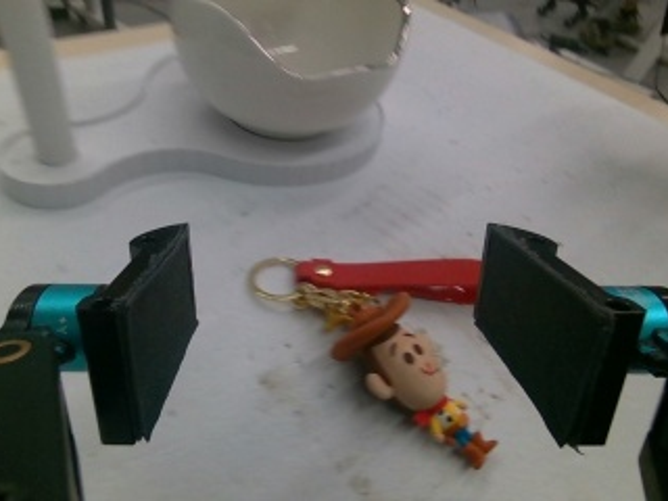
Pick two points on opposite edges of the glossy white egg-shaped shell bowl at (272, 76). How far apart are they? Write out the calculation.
Actual size ≈ 11.8 cm
Opposite edges: (184, 69), (395, 69)
Size in pixels = 395 - 184 = 211 px
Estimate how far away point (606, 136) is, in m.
0.389
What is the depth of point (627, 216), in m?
0.310
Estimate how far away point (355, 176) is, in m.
0.290
